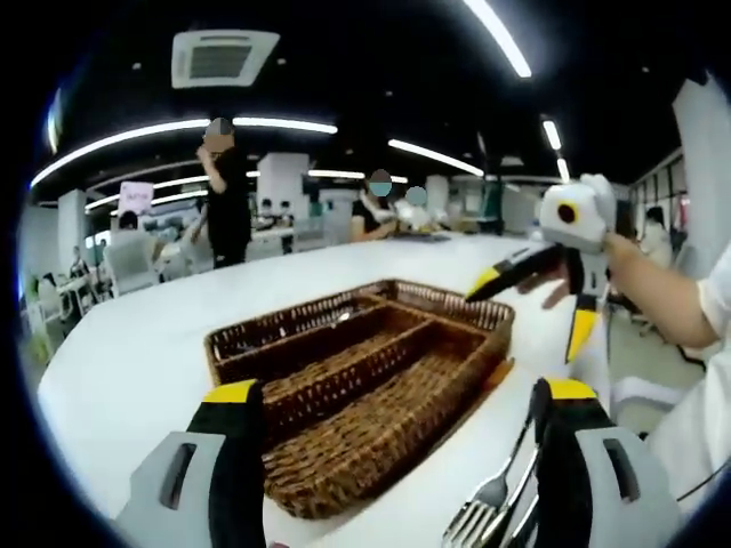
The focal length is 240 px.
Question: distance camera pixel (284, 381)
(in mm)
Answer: About 229 mm from the camera.

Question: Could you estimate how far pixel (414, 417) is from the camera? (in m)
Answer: Roughly 0.139 m from the viewpoint.

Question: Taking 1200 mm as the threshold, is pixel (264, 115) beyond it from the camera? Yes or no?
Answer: yes

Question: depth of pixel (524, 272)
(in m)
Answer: About 0.240 m from the camera.

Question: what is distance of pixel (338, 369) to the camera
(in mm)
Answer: Close to 196 mm.

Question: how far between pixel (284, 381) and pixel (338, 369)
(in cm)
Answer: 8.3 cm or so.

